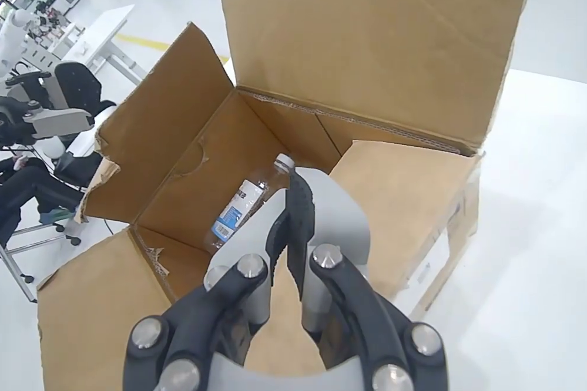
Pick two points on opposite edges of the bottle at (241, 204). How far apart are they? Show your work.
Real size ≈ 17.6 cm
Endpoints: (205, 238), (291, 159)
Size in the image = √((291 - 205)² + (238 - 159)²) = 117 px
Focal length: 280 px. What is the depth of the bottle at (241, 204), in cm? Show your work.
Depth = focal length × real size / size in the image = 280 × 17.6 / 117 = 42.1 cm
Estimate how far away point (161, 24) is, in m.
3.20
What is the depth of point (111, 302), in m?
0.27
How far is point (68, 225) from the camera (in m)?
2.10
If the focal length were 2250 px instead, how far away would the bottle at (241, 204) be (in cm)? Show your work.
Depth = focal length × real size / size in the image = 2250 × 17.6 / 117 = 338.5 cm
